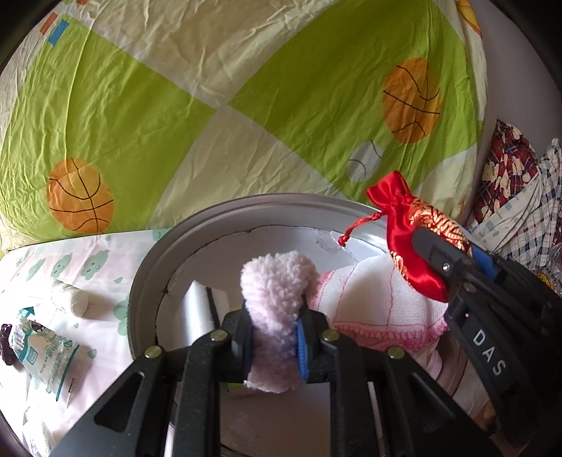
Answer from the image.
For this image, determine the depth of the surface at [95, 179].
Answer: About 22.0 cm
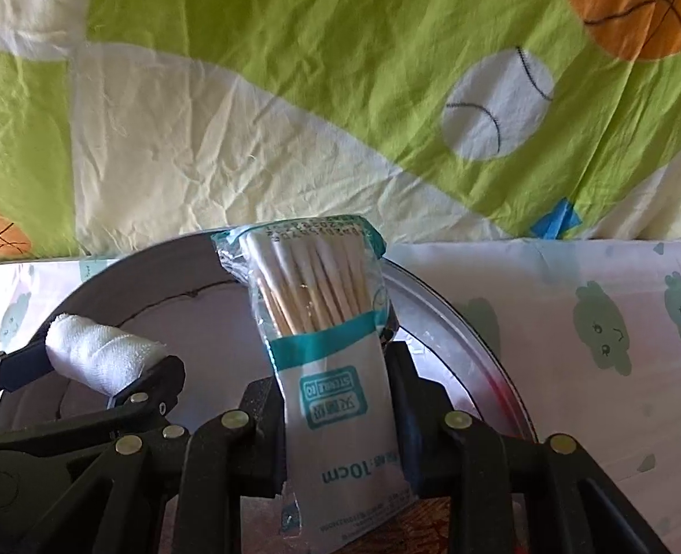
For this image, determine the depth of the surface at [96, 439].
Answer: About 8.6 cm
